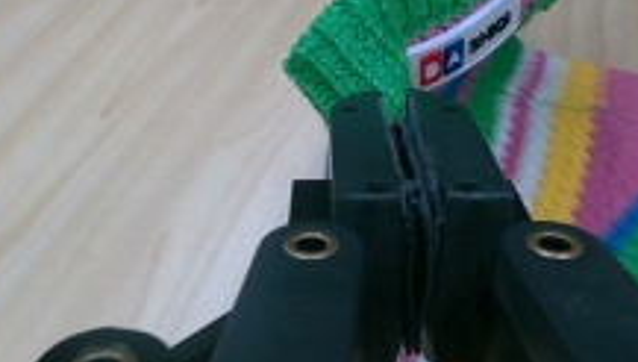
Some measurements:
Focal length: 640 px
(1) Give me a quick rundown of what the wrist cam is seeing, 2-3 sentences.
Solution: A black two-jaw gripper reaches up from the bottom of the frame over a pale wood-grain surface. Past its tips, at the top and right, is a knitted fabric item with colourful stripes and a green ribbed edge. A small tag with lettering is attached to the knit near the jaw tips.
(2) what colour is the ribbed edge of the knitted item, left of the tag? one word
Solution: Green
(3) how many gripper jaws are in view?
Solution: There are two gripper jaws in view.
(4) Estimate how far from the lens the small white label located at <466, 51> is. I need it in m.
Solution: 0.144
